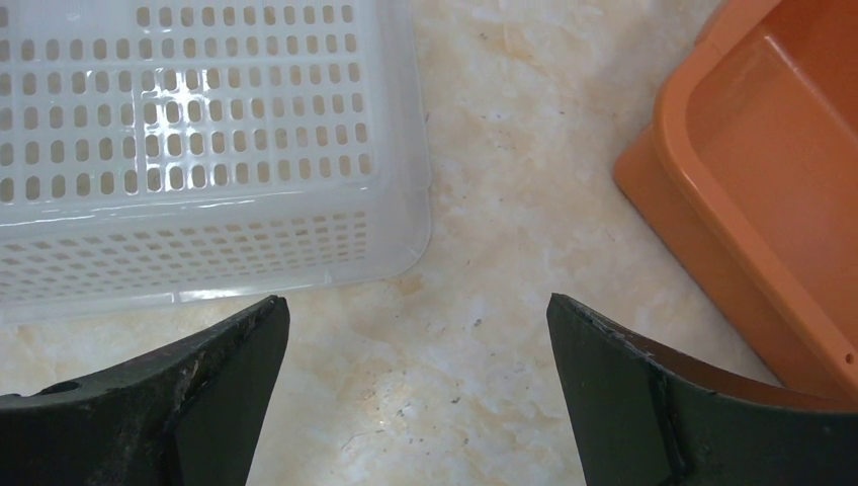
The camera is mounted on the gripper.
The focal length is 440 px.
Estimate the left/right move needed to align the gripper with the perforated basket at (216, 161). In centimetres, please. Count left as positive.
+9.3
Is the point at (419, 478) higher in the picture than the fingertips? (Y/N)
N
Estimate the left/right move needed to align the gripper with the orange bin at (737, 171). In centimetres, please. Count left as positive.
-27.1
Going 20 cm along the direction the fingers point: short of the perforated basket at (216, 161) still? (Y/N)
N
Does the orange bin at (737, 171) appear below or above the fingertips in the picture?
above
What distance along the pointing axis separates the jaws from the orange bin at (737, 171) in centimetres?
21.0
